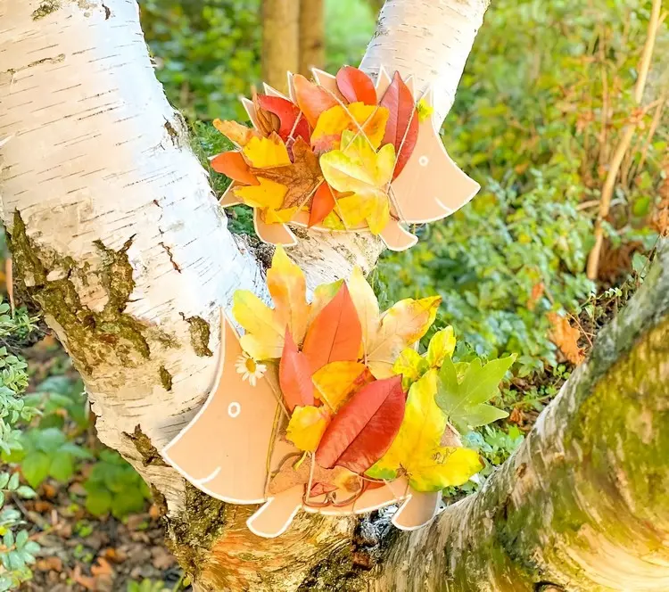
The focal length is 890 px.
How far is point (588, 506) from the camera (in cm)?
49.0
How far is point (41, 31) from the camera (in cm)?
52.7
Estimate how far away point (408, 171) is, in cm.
70.8
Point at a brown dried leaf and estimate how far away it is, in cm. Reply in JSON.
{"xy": [318, 476], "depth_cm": 58.5}
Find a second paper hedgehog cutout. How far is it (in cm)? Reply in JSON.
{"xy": [326, 408], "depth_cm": 58.3}
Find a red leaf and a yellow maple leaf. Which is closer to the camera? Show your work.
Red leaf: at (400, 121), depth ≈ 69.5 cm
Yellow maple leaf: at (425, 445), depth ≈ 59.4 cm
Comparison: 59.4 < 69.5
Closer to the camera: yellow maple leaf
